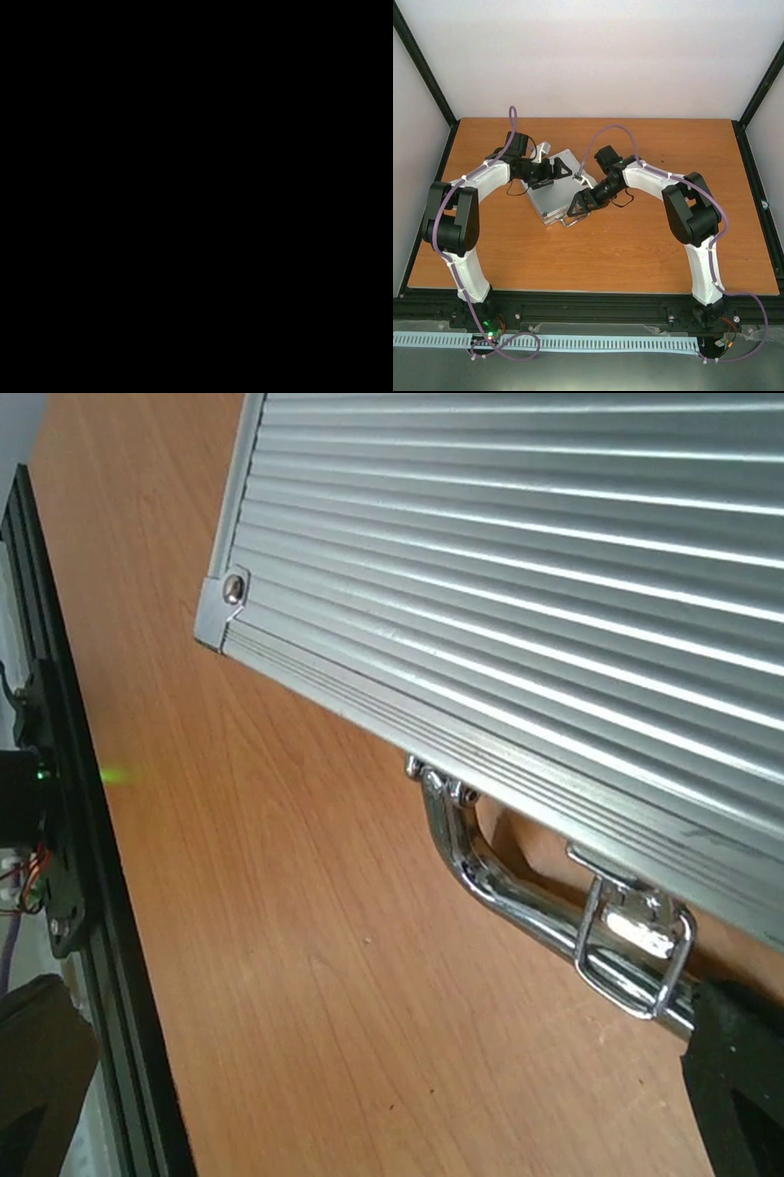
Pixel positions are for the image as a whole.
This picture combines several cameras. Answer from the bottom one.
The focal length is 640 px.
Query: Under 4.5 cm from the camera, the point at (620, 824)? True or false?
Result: false
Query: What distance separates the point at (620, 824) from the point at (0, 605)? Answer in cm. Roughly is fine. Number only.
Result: 62
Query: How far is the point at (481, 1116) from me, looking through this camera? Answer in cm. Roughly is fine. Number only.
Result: 16
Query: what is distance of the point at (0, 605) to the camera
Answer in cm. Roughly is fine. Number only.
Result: 55
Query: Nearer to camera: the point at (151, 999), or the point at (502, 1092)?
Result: point at (502, 1092)
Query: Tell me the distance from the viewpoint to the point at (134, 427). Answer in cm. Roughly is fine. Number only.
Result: 34
